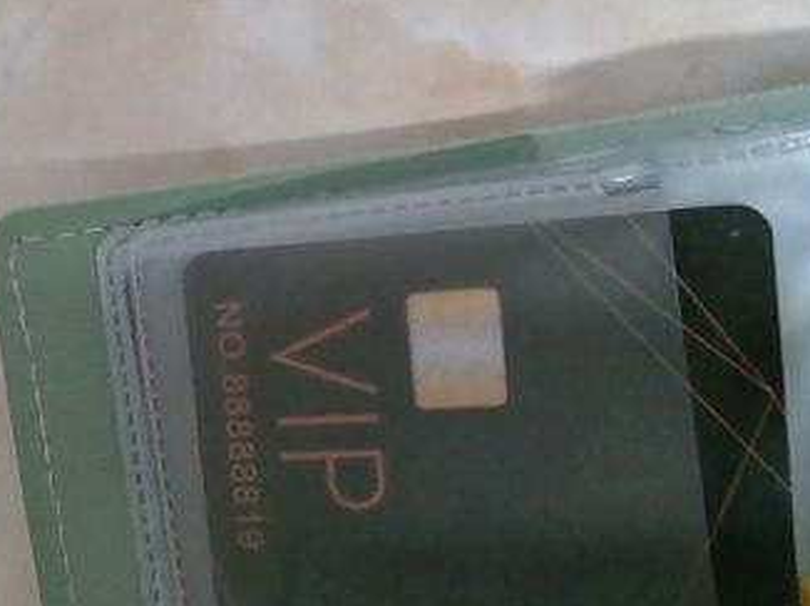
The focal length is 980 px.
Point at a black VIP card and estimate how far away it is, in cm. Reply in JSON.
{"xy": [498, 502], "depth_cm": 9.4}
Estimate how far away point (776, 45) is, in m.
0.099
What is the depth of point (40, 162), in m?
0.111
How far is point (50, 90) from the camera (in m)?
0.110
